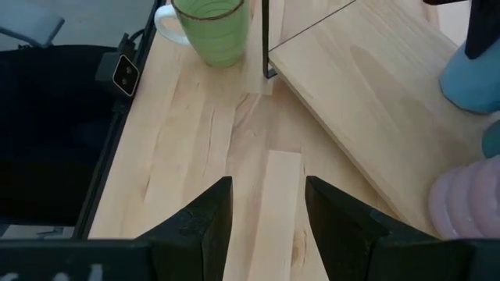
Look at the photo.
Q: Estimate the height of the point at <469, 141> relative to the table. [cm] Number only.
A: 4.4
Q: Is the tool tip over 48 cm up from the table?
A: No.
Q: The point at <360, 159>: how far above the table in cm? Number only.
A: 4.2
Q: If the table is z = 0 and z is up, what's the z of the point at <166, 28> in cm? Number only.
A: 5.2
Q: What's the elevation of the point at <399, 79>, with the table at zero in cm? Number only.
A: 4.4
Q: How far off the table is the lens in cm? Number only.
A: 30.8
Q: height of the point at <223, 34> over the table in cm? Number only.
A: 7.5
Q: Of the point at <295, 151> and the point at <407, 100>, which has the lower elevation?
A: point at <295, 151>
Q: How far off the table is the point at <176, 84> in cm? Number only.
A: 0.0
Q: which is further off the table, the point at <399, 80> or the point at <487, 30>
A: point at <487, 30>
